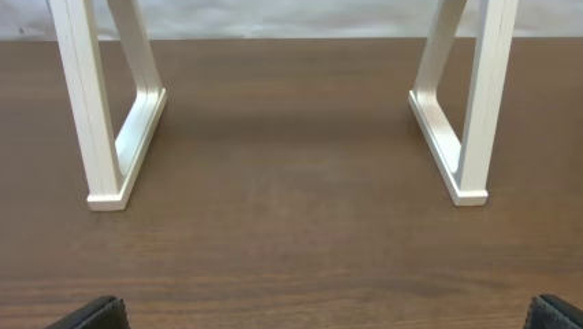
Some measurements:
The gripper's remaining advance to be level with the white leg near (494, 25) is 0.248 metres.
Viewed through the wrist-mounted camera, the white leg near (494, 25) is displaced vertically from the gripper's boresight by 0.012 metres up.
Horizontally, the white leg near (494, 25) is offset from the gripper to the right.
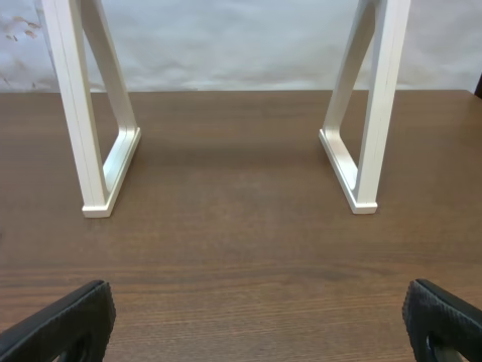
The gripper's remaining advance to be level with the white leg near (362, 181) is 0.241 metres.
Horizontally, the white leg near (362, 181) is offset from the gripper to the right.
